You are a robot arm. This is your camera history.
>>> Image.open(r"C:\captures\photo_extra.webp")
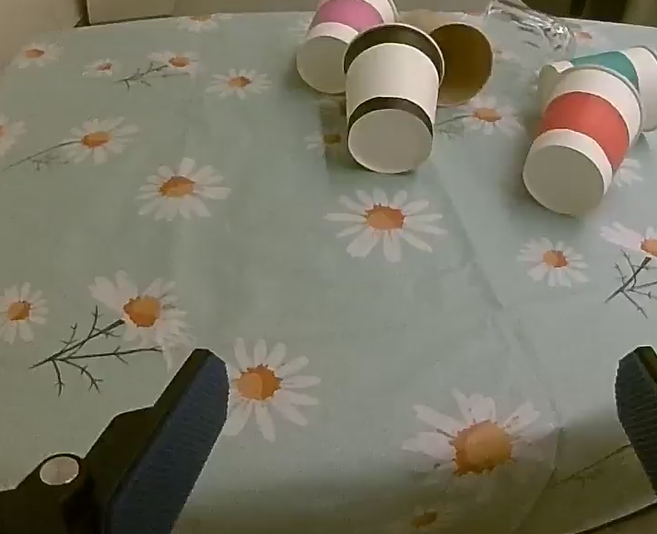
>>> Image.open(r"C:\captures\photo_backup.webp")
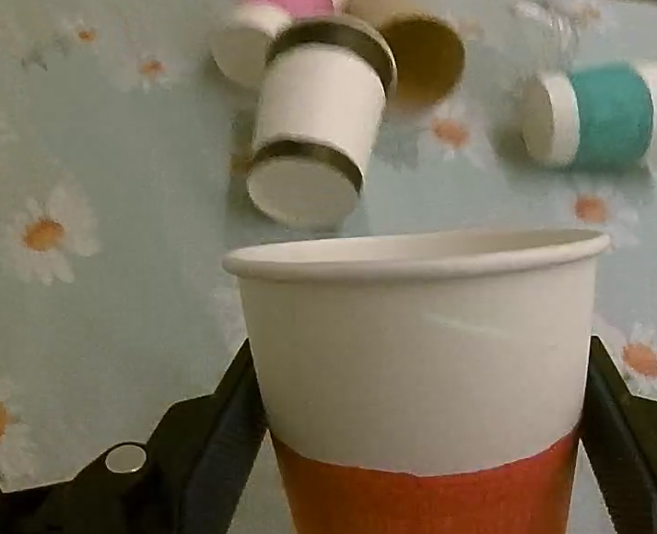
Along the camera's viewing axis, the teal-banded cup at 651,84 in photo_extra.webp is 364 millimetres out.
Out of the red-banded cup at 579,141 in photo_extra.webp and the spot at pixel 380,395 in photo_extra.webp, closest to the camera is the spot at pixel 380,395 in photo_extra.webp.
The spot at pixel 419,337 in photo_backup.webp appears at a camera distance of 76 millimetres.
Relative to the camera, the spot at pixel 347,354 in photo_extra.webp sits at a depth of 264 millimetres.
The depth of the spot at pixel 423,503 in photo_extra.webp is 237 millimetres.
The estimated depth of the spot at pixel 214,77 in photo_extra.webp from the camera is 458 millimetres.
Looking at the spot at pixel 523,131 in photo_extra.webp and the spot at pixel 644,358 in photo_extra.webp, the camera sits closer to the spot at pixel 644,358 in photo_extra.webp.
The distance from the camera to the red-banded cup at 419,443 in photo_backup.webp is 79 millimetres.
